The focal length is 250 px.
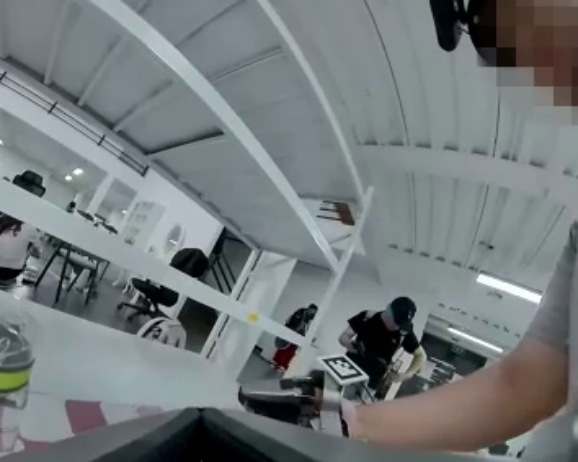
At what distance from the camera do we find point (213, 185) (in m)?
1.050

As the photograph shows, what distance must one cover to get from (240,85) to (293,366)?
4.430 feet

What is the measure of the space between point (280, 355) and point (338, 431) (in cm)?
441.9

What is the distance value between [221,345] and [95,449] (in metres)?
1.632

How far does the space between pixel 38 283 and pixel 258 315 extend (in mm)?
2222

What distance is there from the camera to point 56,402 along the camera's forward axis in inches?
7.29

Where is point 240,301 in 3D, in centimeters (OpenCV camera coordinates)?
(-30.7, 46.5, 160.0)

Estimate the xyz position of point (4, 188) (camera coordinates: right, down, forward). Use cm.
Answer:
(-42.5, -10.3, 23.0)

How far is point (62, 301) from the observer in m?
1.553

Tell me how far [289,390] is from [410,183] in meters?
2.809

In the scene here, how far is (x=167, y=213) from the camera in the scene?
4.341 metres

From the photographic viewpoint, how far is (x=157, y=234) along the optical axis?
4.136 meters

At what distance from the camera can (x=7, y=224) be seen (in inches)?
42.94

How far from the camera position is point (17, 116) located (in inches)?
122.04

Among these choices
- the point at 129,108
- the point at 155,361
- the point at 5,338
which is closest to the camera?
the point at 5,338

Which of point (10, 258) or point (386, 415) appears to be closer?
point (386, 415)

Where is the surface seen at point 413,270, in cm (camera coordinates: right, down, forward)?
(201.7, 54.5, 406.3)

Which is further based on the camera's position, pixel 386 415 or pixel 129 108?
pixel 129 108

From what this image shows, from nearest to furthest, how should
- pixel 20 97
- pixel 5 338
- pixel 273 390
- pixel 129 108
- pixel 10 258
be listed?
pixel 5 338 → pixel 273 390 → pixel 129 108 → pixel 10 258 → pixel 20 97

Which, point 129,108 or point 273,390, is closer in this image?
point 273,390

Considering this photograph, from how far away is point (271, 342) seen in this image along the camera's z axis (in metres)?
4.382

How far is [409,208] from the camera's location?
3081mm

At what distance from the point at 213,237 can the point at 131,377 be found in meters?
3.262
